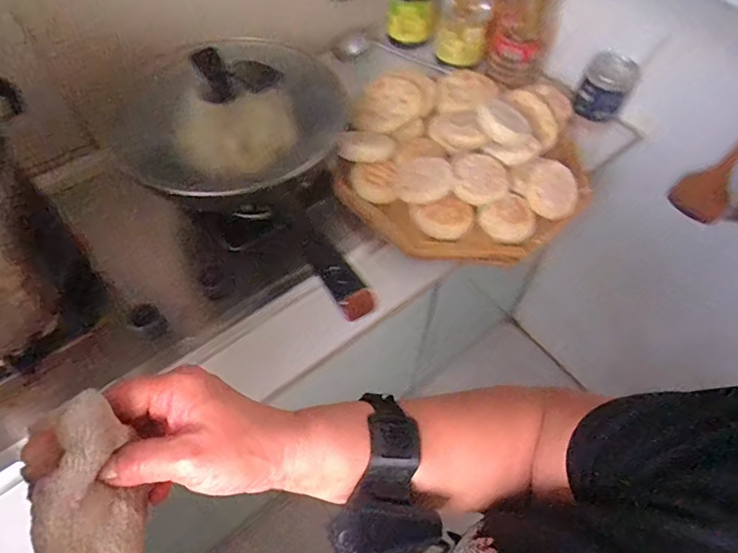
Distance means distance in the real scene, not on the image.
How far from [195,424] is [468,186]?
534 millimetres

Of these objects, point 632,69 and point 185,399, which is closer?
point 185,399

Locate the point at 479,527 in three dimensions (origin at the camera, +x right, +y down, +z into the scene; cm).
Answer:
(7.1, 16.2, 30.7)

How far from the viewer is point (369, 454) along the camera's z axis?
0.292 meters

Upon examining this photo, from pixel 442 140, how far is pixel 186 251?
44.6cm

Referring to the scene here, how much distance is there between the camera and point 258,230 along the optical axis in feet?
2.409

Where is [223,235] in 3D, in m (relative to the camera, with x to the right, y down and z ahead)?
(-0.223, -0.063, 0.732)

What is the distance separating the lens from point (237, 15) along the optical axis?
1.025 meters

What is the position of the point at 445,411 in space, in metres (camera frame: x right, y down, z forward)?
(0.057, 0.100, 0.352)

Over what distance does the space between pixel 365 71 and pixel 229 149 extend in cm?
46.2

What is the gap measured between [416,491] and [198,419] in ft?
0.492

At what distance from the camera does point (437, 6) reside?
93.3 centimetres

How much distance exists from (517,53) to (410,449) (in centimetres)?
80.4

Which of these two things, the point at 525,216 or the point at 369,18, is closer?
the point at 525,216

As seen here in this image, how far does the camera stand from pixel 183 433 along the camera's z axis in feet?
0.859

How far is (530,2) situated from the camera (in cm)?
83.3

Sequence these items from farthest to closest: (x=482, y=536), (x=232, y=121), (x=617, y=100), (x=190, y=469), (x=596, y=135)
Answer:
(x=596, y=135) > (x=617, y=100) > (x=232, y=121) > (x=482, y=536) > (x=190, y=469)

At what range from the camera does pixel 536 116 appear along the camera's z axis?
2.664 feet

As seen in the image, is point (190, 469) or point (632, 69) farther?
point (632, 69)

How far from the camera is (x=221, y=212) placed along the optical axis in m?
0.723

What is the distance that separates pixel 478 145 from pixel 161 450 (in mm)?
623

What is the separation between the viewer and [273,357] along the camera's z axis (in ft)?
2.914

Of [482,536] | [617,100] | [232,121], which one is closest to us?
[482,536]
